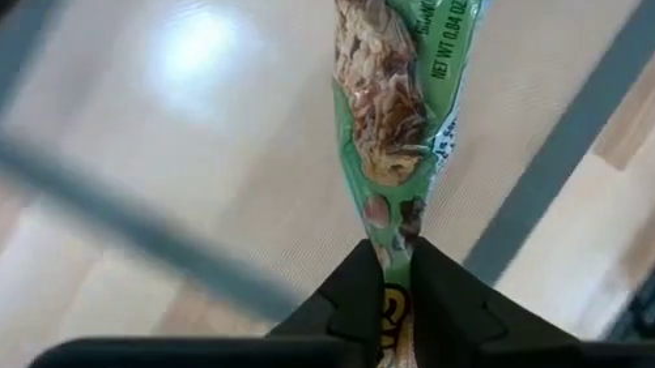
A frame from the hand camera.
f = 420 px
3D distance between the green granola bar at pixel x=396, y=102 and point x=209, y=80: 5.8 inches
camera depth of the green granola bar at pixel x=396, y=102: 3.4 inches
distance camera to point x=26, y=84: 8.3 inches
